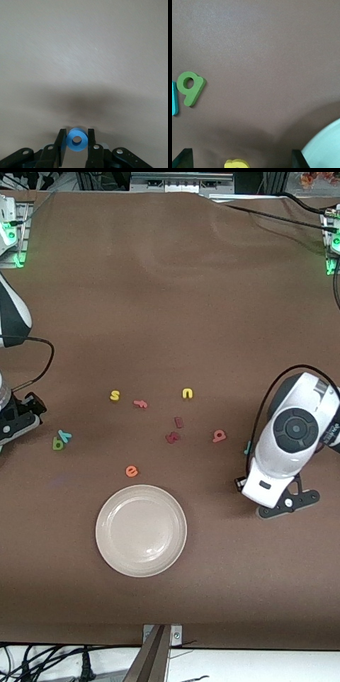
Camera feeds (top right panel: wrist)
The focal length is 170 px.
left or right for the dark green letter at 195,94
left
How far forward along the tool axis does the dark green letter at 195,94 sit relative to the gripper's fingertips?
approx. 1.0cm
